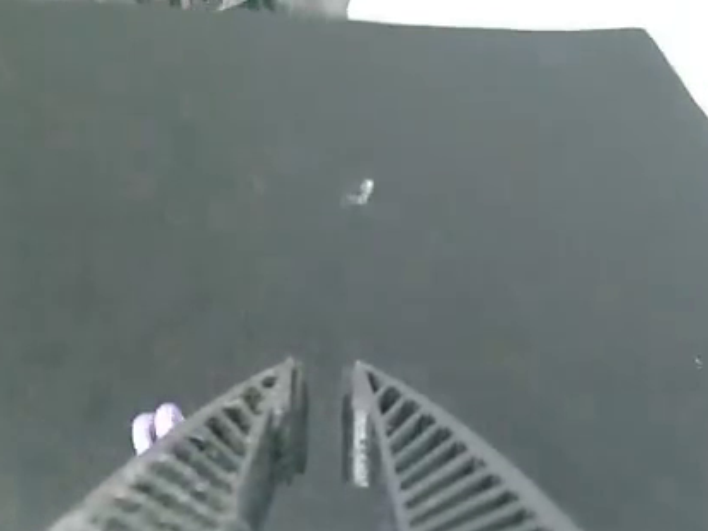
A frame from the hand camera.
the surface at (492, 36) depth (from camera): 571 mm
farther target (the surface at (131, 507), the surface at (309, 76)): the surface at (309, 76)
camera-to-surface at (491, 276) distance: 413 mm
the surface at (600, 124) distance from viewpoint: 529 mm
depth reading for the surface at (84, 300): 350 mm
